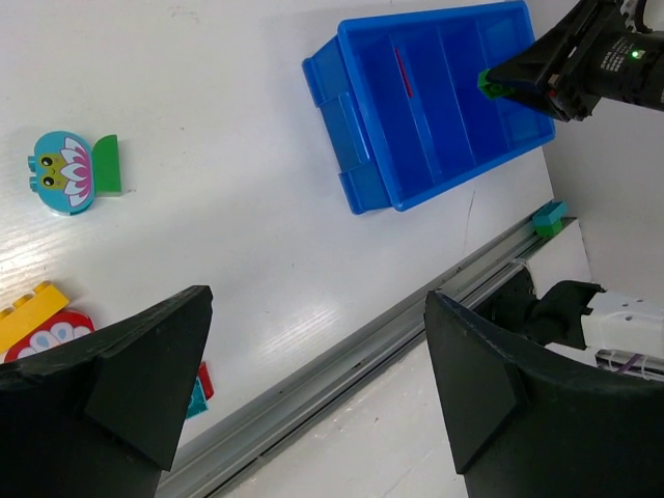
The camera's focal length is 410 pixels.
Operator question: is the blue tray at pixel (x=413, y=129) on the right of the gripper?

Yes

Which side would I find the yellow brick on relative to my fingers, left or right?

Left

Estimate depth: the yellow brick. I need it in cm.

30.9 centimetres

